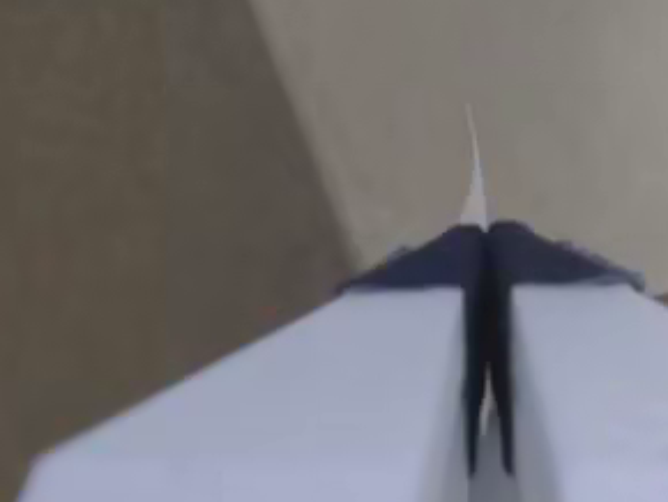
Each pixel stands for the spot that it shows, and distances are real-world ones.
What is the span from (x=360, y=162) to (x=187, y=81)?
0.026m

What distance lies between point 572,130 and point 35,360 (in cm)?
9.6

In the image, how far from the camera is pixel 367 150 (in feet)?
0.649

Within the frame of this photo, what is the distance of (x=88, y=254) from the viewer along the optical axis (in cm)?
21.1

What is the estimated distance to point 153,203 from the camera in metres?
0.204

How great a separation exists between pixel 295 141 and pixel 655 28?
0.451ft

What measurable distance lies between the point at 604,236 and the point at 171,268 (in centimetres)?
7.7

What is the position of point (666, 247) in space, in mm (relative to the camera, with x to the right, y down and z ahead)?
(59, 0, 260)

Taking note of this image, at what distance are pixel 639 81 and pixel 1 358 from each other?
0.438 feet

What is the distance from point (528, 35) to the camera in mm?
251

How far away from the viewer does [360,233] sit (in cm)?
18.8

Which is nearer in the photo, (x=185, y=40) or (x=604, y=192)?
(x=185, y=40)

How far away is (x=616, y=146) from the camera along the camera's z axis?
261 mm

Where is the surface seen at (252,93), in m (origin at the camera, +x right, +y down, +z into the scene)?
(-0.011, -0.021, 0.194)

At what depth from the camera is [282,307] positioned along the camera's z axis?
0.193 m

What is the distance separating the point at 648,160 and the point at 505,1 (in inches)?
1.72

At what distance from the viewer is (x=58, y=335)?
0.215 m

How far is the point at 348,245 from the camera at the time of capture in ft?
0.614

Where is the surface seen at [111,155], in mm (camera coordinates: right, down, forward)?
(-30, -13, 207)
